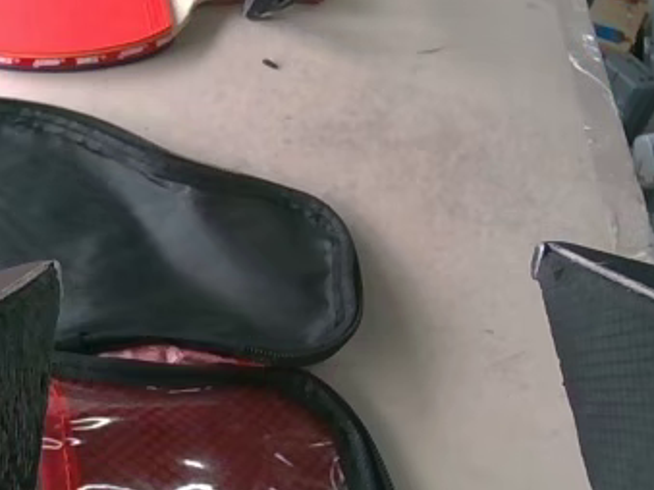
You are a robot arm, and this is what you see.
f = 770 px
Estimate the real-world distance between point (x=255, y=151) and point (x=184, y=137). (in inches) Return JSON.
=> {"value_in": 1.4}
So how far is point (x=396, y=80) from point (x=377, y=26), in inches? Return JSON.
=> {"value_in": 2.2}
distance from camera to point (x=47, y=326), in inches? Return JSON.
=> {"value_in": 3.7}
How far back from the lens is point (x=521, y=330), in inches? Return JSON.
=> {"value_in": 12.9}
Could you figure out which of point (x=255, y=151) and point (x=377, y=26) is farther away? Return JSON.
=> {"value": "point (x=377, y=26)"}
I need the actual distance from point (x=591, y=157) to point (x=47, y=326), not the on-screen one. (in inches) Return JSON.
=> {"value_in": 14.5}
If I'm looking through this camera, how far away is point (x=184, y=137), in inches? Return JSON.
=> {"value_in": 14.8}
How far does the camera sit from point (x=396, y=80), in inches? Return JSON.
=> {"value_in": 17.2}
